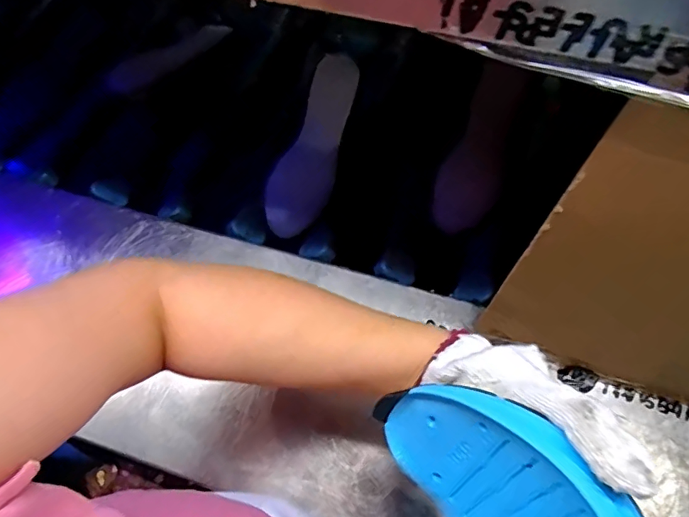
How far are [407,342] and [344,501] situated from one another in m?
0.20

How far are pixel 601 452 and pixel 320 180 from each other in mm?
444

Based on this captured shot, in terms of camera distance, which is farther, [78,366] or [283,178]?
[283,178]

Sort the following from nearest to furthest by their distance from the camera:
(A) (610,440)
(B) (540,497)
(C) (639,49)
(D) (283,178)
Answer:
(C) (639,49) < (A) (610,440) < (B) (540,497) < (D) (283,178)

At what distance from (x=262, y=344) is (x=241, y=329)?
16 mm

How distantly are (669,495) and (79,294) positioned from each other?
487 mm

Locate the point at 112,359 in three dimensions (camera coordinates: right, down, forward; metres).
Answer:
(-0.131, 0.057, 0.274)

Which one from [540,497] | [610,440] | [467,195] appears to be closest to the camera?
[610,440]

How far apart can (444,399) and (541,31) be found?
18.2cm

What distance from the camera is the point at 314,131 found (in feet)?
1.89

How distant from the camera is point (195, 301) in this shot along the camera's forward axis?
0.29m

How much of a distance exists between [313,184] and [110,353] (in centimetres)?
36.4

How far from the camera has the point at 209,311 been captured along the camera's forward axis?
0.964 ft

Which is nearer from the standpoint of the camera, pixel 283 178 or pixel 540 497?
pixel 540 497

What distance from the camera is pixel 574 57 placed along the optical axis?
0.662 ft

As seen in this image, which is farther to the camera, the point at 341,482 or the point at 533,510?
the point at 341,482

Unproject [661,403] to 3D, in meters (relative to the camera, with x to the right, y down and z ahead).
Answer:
(0.291, 0.133, 0.446)

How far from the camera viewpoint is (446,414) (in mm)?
266

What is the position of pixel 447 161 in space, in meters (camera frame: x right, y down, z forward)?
(0.113, -0.106, 0.534)

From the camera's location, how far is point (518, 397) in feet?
0.83

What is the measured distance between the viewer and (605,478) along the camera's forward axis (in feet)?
0.69

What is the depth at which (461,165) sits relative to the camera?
1.733 ft

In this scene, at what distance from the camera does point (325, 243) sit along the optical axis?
581 mm
